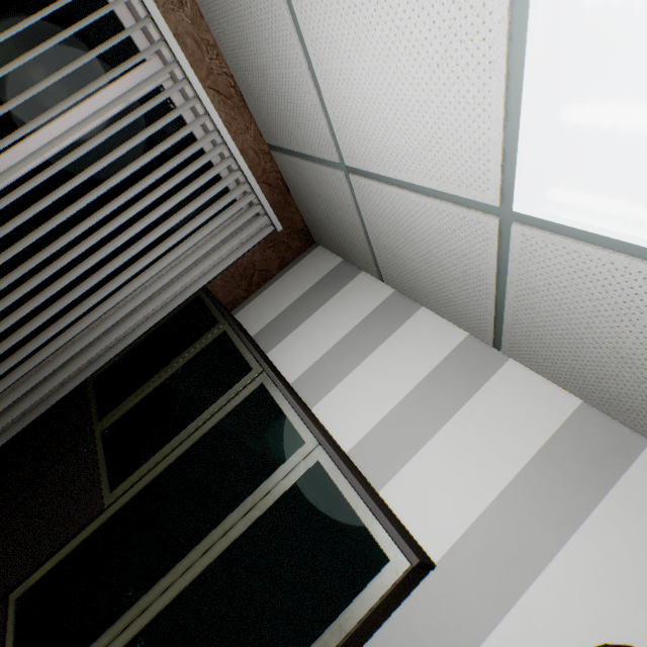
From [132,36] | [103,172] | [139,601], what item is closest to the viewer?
[139,601]

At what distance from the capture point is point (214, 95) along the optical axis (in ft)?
7.18

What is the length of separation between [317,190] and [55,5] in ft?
5.19

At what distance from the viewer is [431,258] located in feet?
5.93

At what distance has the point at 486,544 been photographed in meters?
1.45

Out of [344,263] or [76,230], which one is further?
[344,263]

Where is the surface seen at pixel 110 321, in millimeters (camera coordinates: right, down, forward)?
(-1578, -11, 2398)

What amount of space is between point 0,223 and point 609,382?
3.44 m

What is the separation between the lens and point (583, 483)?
4.77 ft

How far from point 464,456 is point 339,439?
71cm

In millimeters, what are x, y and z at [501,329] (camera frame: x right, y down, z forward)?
(974, 30, 1767)

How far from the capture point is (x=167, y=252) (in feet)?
8.83

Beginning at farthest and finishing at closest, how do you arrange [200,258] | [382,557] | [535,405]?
[200,258] → [535,405] → [382,557]

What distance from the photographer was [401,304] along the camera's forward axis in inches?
95.2

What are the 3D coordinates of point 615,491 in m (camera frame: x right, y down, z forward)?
(1.26, 0.73, 1.40)

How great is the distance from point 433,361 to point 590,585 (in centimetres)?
117

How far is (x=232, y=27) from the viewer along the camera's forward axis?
1785mm

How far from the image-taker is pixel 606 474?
1.45m

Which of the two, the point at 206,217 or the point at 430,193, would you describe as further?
the point at 206,217

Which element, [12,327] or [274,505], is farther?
[12,327]

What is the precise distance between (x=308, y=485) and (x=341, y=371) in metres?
1.01

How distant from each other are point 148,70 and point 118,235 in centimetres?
110

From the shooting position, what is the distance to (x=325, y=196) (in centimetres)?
233
